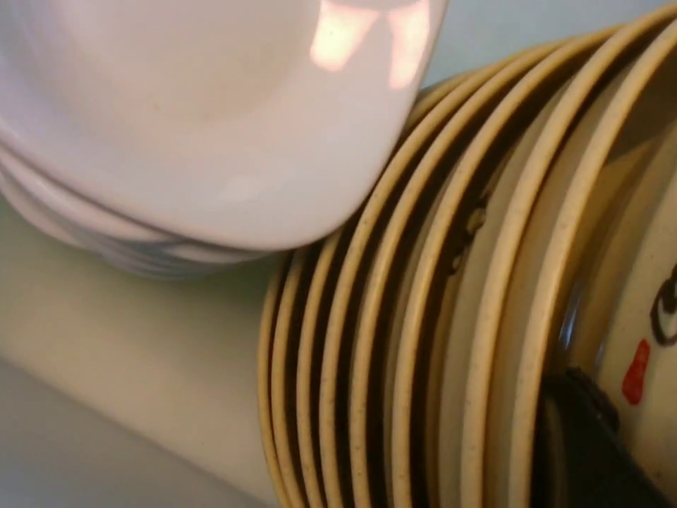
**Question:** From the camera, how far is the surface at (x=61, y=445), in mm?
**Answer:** About 253 mm from the camera.

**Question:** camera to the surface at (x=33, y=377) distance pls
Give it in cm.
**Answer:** About 25.1 cm from the camera.

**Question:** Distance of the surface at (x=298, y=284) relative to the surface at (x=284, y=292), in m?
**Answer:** About 0.004 m apart.

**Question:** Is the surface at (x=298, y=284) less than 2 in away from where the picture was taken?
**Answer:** no

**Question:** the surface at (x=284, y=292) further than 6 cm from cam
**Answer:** yes

